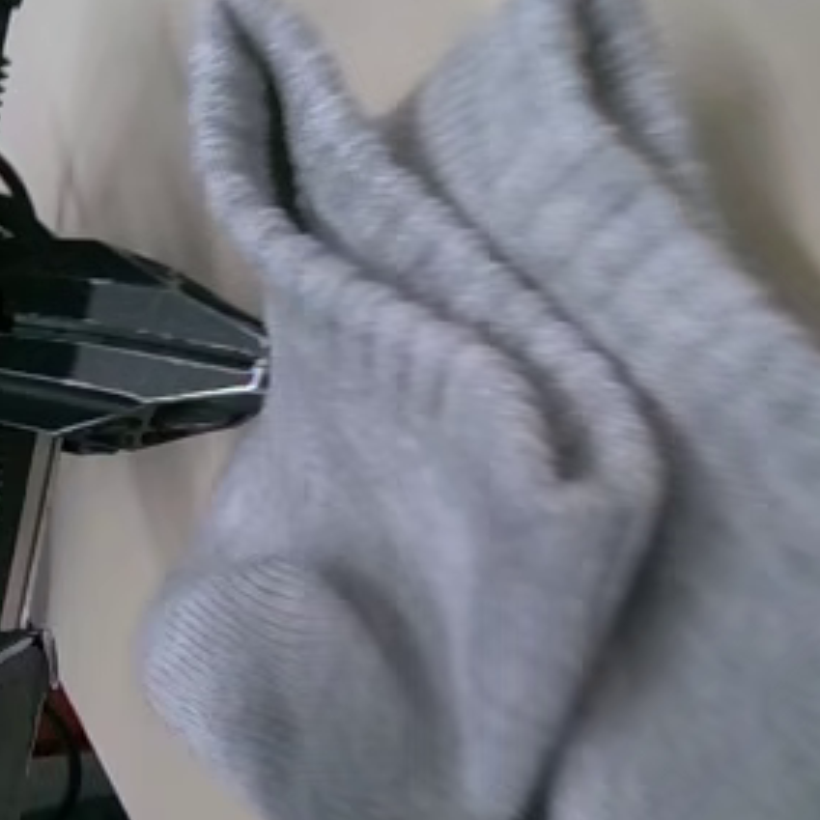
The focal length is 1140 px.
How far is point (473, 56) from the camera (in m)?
0.103
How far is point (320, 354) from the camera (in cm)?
11.4
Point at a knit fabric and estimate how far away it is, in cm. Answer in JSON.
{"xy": [580, 612], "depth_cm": 8.8}
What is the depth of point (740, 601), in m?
0.085
